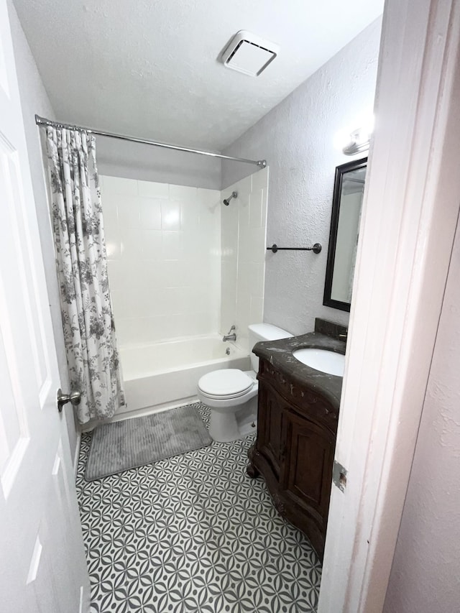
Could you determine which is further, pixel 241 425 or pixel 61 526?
pixel 241 425

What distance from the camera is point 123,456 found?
5.84 feet

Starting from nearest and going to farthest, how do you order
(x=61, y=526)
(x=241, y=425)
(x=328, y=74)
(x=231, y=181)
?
(x=61, y=526) < (x=328, y=74) < (x=241, y=425) < (x=231, y=181)

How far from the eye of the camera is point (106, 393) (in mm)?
1885

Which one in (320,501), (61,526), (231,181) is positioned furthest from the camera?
(231,181)

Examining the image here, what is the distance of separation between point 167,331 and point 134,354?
0.43 metres

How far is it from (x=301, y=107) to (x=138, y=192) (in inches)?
64.4

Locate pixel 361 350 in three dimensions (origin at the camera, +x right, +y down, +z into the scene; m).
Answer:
(0.26, 0.09, 0.51)

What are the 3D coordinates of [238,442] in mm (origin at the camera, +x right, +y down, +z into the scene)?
(63, 1037, 1945)

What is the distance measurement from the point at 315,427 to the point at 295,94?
199 centimetres

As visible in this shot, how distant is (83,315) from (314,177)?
178cm

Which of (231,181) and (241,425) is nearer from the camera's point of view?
(241,425)

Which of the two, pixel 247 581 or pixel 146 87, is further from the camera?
pixel 146 87

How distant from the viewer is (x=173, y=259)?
2787mm

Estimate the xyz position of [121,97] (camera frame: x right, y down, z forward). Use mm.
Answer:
(-753, -1447, 1763)

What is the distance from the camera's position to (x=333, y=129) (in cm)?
144

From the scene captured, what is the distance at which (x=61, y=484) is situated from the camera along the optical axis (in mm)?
787

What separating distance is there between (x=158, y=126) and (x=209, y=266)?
54.7 inches

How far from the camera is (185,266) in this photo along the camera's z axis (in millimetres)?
2857

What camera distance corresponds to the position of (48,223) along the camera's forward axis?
1.54m

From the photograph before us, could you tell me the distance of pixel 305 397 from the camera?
3.54 ft

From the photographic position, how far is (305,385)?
1.05 m

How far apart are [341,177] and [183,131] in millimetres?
1571
